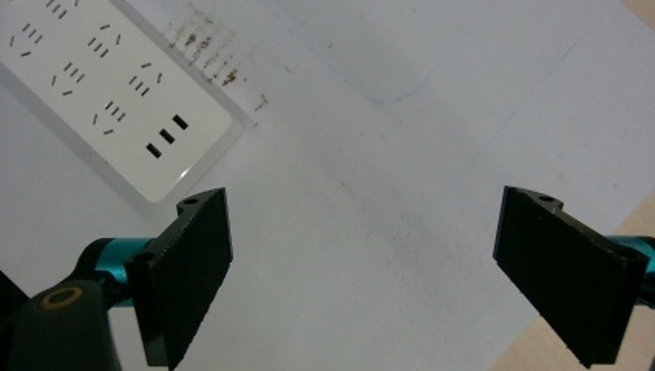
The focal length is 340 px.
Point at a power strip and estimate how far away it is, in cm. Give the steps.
Pixel: (78, 51)
Endpoints: (68, 123), (147, 38)
Size in the image = sqrt((147 - 68)^2 + (123 - 38)^2) = 116 px
Real size ≈ 8.4 cm
Distance from the camera = focal length * real size / size in the image = 340 * 8.4 / 116 = 24.6 cm
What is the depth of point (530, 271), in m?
0.088
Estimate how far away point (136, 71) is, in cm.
24.1
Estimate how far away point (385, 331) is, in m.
0.259
